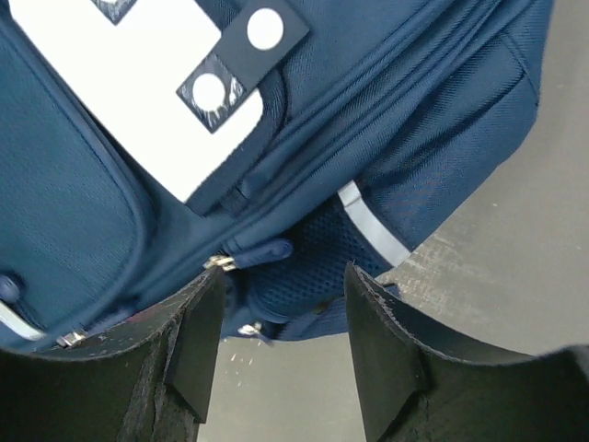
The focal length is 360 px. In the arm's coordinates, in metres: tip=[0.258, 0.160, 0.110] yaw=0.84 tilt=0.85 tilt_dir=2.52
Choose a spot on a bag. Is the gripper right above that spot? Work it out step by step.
Bag: at (297, 145)
Spot straight below the gripper: (293, 264)
Offset right in the picture: about 0.004 m
Offset up in the picture: about 0.052 m
Picture right, in the arm's axes = (cos(yaw), sin(yaw)) = (cos(0.84), sin(0.84)) = (0.667, 0.745)
Picture up, in the arm's axes = (-sin(yaw), cos(yaw)) = (-0.745, 0.667)
Move = offset right * picture right + offset up * picture up = 0.004 * (0.667, 0.745) + 0.052 * (-0.745, 0.667) = (-0.036, 0.038) m
New position = tip + move = (0.258, 0.160) + (-0.036, 0.038) = (0.222, 0.198) m
Distance to move = sqrt((-0.036)^2 + 0.038^2) = 0.052 m
Lined up (within 0.02 m)? 0.052 >= 0.02, so no
